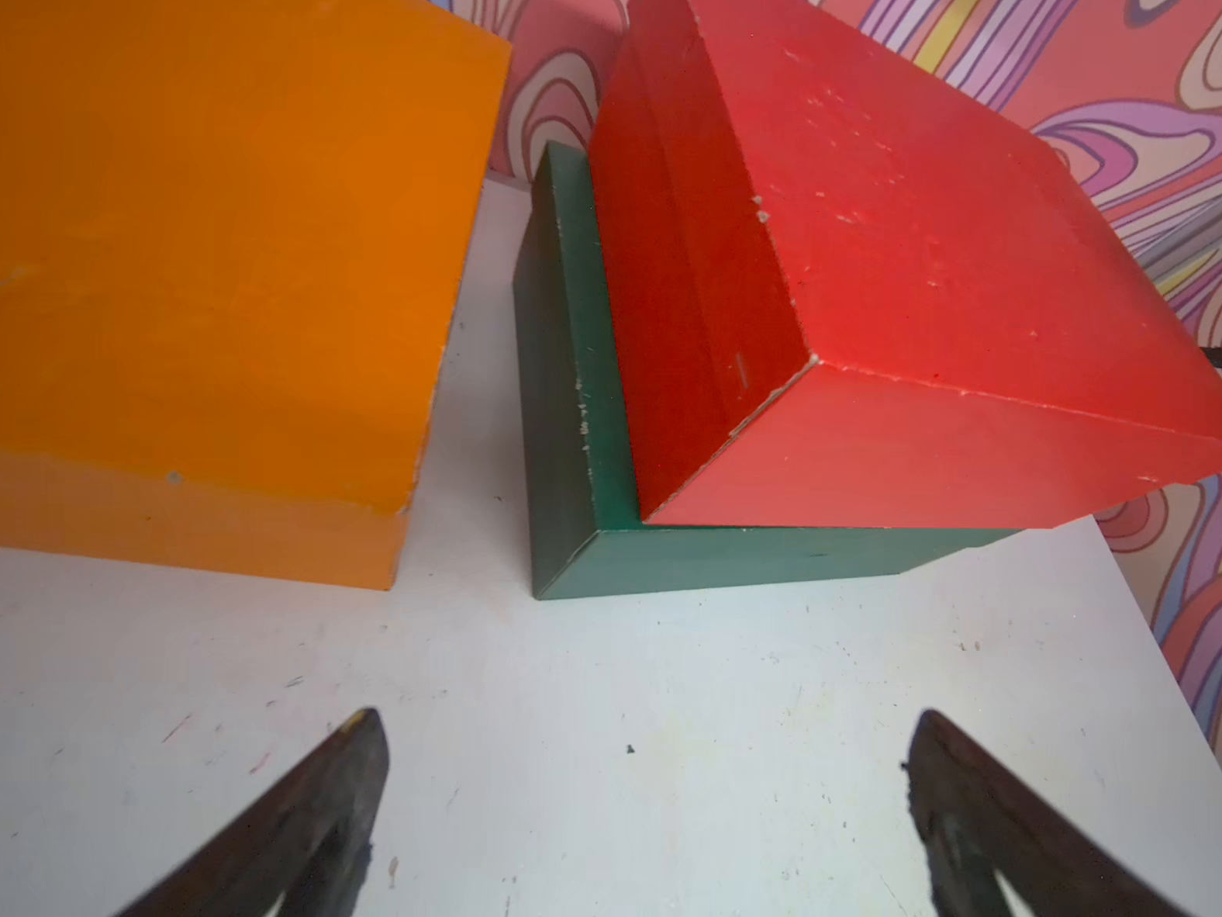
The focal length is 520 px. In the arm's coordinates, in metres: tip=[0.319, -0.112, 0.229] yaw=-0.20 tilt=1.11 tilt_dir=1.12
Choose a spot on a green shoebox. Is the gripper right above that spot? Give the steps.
Green shoebox: pixel (597, 554)
Where the gripper would land: (447, 787)
Offset right in the picture ≈ 0.037 m
Offset up in the picture ≈ 0.084 m
Picture right, in the arm's axes = (cos(yaw), sin(yaw)) = (cos(-0.20), sin(-0.20)) = (0.980, -0.199)
Picture up, in the arm's axes = (-sin(yaw), cos(yaw)) = (0.199, 0.980)
Move = offset right × picture right + offset up × picture up = 0.037 × (0.980, -0.199) + 0.084 × (0.199, 0.980) = (0.053, 0.075) m
Target = tip + move = (0.319, -0.112) + (0.053, 0.075) = (0.372, -0.037) m
Length of the move = √(0.053² + 0.075²) = 0.092 m
Lined up (within 0.02 m)? 0.092 ≥ 0.02, so no
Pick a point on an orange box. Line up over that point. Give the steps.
Orange box: pixel (188, 172)
Where the gripper would land: (447, 787)
Offset right in the picture ≈ -0.161 m
Offset up in the picture ≈ 0.202 m
Picture right, in the arm's axes = (cos(yaw), sin(yaw)) = (cos(-0.20), sin(-0.20)) = (0.980, -0.199)
Picture up, in the arm's axes = (-sin(yaw), cos(yaw)) = (0.199, 0.980)
Move = offset right × picture right + offset up × picture up = -0.161 × (0.980, -0.199) + 0.202 × (0.199, 0.980) = (-0.118, 0.230) m
Target = tip + move = (0.319, -0.112) + (-0.118, 0.230) = (0.201, 0.118) m
Length of the move = √((-0.118)² + 0.230²) = 0.259 m
Lined up before moving (within 0.02 m)? 0.259 ≥ 0.02, so no
